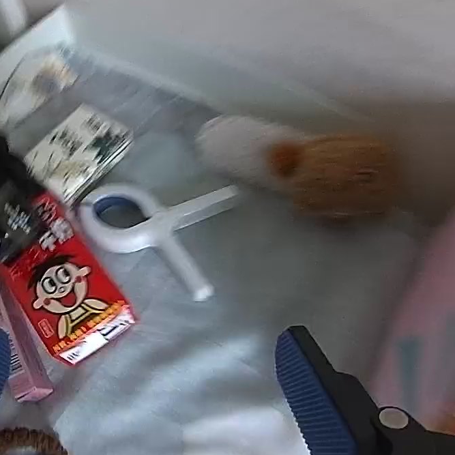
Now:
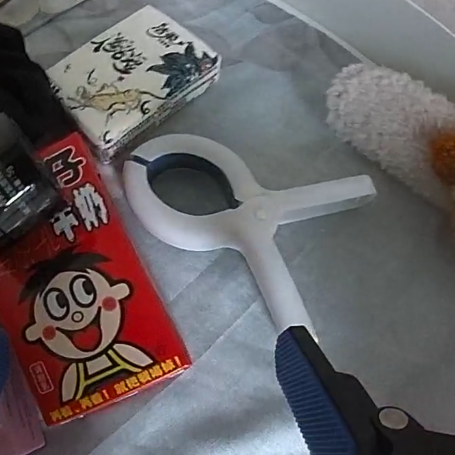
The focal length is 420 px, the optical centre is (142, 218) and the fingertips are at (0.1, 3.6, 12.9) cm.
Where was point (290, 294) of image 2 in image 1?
[193, 268]
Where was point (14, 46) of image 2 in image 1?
[2, 145]
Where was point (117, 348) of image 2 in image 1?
[87, 302]
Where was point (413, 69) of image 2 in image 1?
[258, 110]
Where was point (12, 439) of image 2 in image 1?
[31, 381]
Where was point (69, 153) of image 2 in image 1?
[46, 202]
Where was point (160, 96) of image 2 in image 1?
[95, 163]
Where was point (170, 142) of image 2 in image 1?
[104, 190]
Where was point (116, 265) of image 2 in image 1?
[81, 259]
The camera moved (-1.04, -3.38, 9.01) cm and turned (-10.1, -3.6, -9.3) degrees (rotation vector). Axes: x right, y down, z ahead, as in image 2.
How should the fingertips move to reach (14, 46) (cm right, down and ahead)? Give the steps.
Match in image 1: (2, 145)
Lens distortion: large, but it has little effect on this depth
Without the rotation = (2, 145) rotated by (10.1, 3.6, 9.3) degrees = (44, 47)
Shift in x = 44 - 14 = 30 px
Pixels from centre = 44 - 142 = -98 px
Depth = (focal length * move right - pixels from centre * move ahead) / shift = (420 * (-1.04) - (-98) * 9.01) / 30 = (-436.8 - (-882.98)) / 30 = 446.18 / 30 = 14.9 cm
Right of the camera ≈ -5.0 cm
Down from the camera ≈ -6.8 cm
Offset = (right, down, depth) - fingertips = (-5.0, -6.8, 14.9) - (0.1, 3.6, 12.9) = (-5.1, -10.4, 2.0) cm
Between the fingers? no
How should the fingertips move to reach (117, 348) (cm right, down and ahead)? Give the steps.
Match in image 1: (87, 302)
Lens distortion: small
Without the rotation = (87, 302) rotated by (10.1, 3.6, 9.3) degrees = (108, 219)
Shift in y = 219 - 348 = -129 px
Pixels from centre = 219 - 218 = 1 px
Depth = (focal length * move down - pixels from centre * move ahead) / shift = (420 * (-3.38) - 1 * 9.01) / (-129) = (-1419.6 - 9.01) / (-129) = -1428.61 / (-129) = 11.1 cm
Right of the camera = (x - centre x) * depth / focal length = (117 - 142) * 11.1 / 420 = -0.7 cm
Down from the camera = (y - centre y) * depth / focal length = (348 - 218) * 11.1 / 420 = 3.4 cm
Offset = (right, down, depth) - fingertips = (-0.7, 3.4, 11.1) - (0.1, 3.6, 12.9) = (-0.8, -0.2, -1.8) cm
Between the fingers? yes
